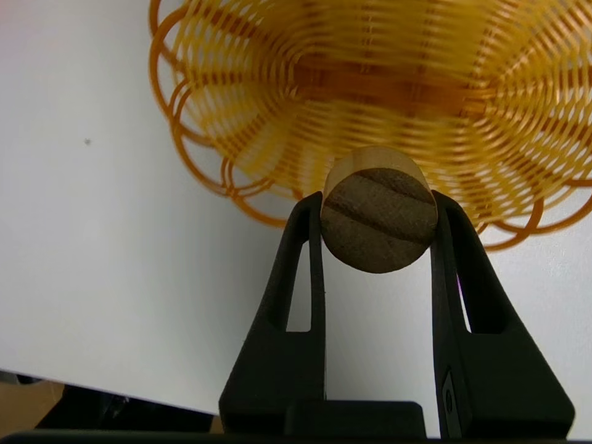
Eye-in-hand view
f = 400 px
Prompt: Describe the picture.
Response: A black two-fingered gripper holds a round, wood-coloured cylindrical object above a white surface, with a woven basket beyond it.

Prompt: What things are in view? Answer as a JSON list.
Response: ["black gripper fingers", "cylindrical wood-coloured object", "yellow woven basket", "white surface"]

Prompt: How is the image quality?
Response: The image is rather dim and a little soft, with the woven area looking blurred in places.

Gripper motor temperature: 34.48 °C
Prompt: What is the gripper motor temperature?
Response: 34.48 °C

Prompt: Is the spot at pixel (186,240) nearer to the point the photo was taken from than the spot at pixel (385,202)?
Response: Nope.

